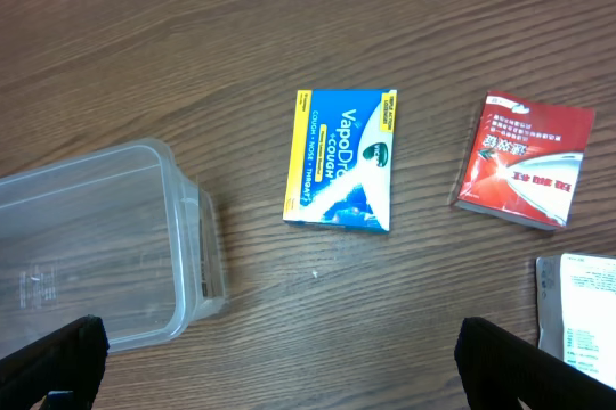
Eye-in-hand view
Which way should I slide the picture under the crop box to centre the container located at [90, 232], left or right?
right
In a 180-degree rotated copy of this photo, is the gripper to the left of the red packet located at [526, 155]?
no
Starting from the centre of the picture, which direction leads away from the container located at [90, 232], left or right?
right
